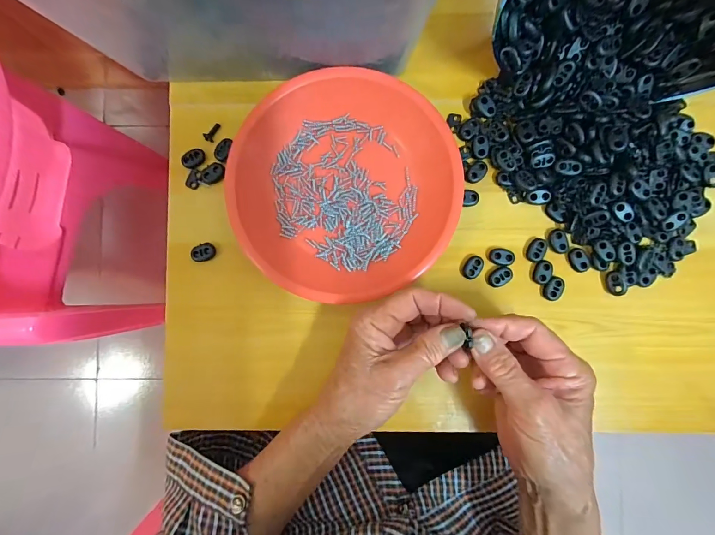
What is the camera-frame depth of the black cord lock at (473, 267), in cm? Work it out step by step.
Edges: (479, 256), (466, 278)
Physical size across the view: about 2.3 cm
Apparent size = sqrt((479 - 466)^2 + (278 - 256)^2) = 26 px
Focal length: about 350 px
Depth = focal length * physical size / apparent size = 350 * 2.3 / 26 = 31.0 cm
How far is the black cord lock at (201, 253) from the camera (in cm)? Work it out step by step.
Edges: (190, 252), (216, 252)
Physical size across the view: about 2.4 cm
Apparent size = 216 - 190 = 26 px
Depth = focal length * physical size / apparent size = 350 * 2.4 / 26 = 32.3 cm
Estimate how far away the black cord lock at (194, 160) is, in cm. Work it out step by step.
Edges: (181, 158), (205, 158)
Physical size across the view: about 2.3 cm
Apparent size = 205 - 181 = 24 px
Depth = focal length * physical size / apparent size = 350 * 2.3 / 24 = 33.5 cm
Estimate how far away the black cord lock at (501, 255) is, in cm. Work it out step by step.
Edges: (487, 256), (515, 256)
Physical size across the view: about 2.4 cm
Apparent size = 515 - 487 = 28 px
Depth = focal length * physical size / apparent size = 350 * 2.4 / 28 = 30.0 cm
